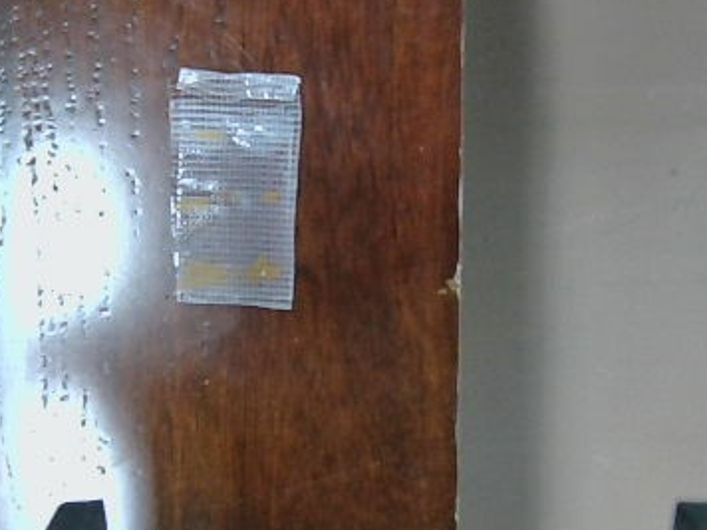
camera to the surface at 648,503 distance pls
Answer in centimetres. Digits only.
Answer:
45.3
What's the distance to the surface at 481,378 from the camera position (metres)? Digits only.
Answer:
0.437
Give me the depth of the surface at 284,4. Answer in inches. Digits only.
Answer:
8.6
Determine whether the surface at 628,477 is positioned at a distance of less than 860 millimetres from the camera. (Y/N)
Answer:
Y
